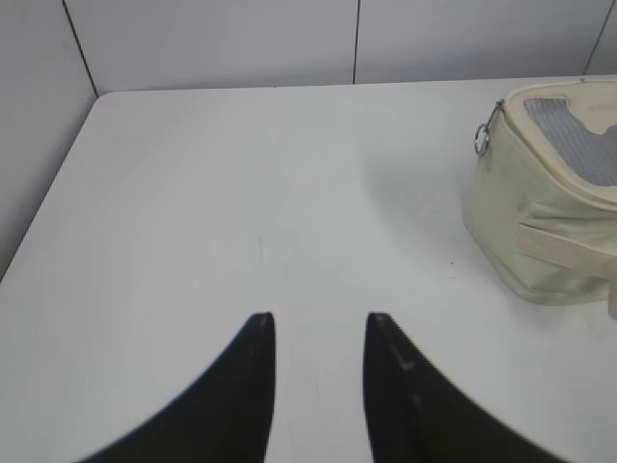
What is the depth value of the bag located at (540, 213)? The bag located at (540, 213) sits about 38.6 cm away.
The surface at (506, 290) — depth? About 44.4 cm.
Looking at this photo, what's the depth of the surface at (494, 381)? Roughly 38.5 cm.
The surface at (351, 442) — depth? 35.3 cm, roughly.
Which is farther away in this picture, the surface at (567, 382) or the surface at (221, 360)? My answer is the surface at (567, 382).
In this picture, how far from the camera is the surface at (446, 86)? It's 70.1 cm away.
